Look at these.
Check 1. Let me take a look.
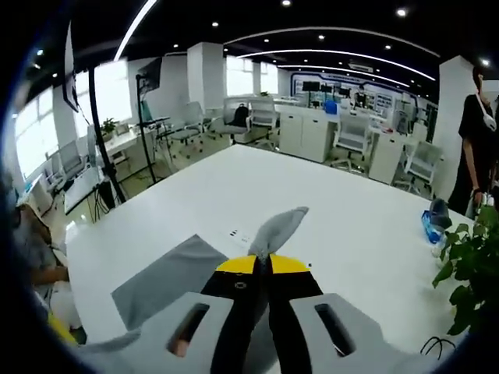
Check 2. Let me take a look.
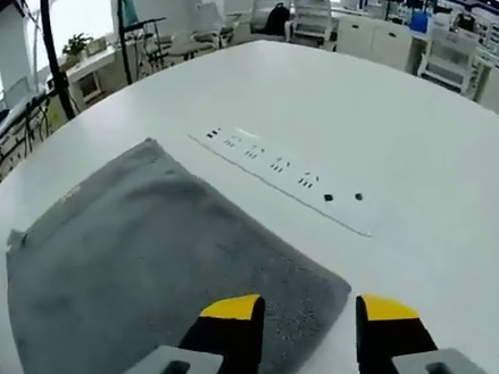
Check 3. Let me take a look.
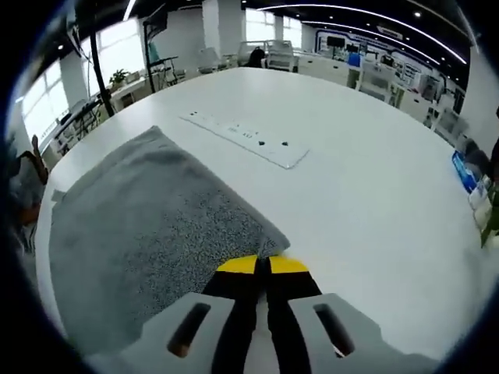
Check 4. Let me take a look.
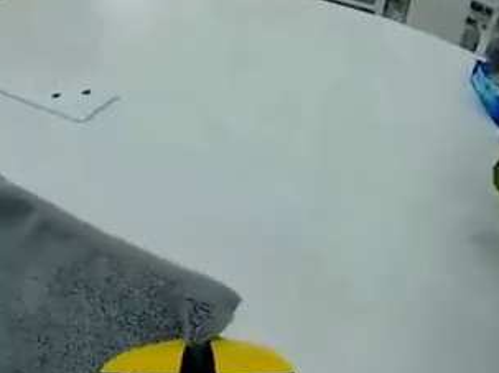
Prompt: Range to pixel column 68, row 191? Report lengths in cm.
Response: 22cm or so.

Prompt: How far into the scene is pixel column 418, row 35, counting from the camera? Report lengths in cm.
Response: Looks like 61cm.

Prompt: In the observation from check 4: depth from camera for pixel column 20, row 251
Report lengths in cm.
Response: The depth is 18cm.

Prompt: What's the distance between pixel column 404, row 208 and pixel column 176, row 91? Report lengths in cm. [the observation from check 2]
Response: It's about 51cm.

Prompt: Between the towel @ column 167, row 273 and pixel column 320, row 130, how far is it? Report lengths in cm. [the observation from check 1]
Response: It comes to 248cm.

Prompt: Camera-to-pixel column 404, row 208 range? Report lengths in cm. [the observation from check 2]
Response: Pixel column 404, row 208 sits about 22cm away.

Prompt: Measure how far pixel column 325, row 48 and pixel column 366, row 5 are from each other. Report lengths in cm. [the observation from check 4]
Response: Estimated: 190cm.

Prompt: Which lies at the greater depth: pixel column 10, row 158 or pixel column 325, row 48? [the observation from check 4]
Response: That would be pixel column 325, row 48.

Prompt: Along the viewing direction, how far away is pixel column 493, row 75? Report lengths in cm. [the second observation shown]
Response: Estimated at 106cm.

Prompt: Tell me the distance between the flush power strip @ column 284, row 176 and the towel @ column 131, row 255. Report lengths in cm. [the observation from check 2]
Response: Straight line: 19cm.

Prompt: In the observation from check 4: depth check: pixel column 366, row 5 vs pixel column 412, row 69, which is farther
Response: Pixel column 366, row 5, by depth.

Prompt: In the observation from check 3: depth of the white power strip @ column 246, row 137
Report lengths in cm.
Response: About 25cm.

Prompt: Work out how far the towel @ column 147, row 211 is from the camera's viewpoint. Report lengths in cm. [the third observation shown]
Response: Estimated at 14cm.

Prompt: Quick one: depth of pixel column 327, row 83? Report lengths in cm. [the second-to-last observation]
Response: The depth is 56cm.

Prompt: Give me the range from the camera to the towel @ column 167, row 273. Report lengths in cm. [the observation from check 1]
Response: 32cm or so.

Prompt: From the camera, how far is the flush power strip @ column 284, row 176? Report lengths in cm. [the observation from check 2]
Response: 27cm from the camera.

